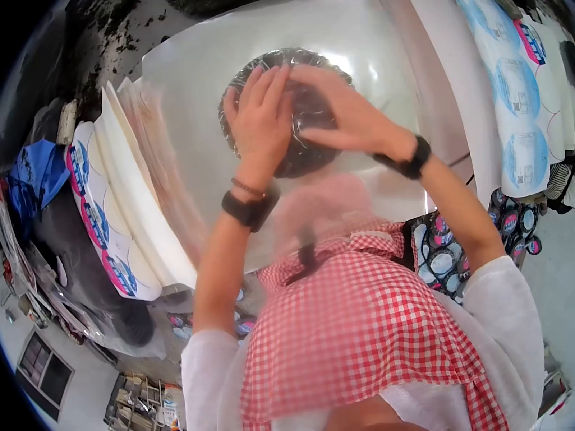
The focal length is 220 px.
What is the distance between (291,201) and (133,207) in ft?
1.199

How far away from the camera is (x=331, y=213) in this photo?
1.435 feet

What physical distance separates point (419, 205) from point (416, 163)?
0.218 m

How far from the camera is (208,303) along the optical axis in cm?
27.0

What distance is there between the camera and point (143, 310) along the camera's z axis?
588mm

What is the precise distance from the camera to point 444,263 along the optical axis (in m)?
1.112

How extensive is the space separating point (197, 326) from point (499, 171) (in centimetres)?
67.5

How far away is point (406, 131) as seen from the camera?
23.4 cm

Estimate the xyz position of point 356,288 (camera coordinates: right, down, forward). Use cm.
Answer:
(6.7, 7.2, 20.3)

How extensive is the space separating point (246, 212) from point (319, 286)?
13.2 centimetres

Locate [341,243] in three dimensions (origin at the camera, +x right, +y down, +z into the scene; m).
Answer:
(0.087, 0.045, 0.350)

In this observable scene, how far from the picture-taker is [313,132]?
25.4 centimetres

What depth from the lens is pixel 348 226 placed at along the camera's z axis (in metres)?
0.396

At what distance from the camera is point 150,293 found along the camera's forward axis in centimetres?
43.9

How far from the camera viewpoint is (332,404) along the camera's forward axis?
13.0 centimetres

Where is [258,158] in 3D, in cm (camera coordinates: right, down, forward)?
(-3.7, -7.3, 27.6)
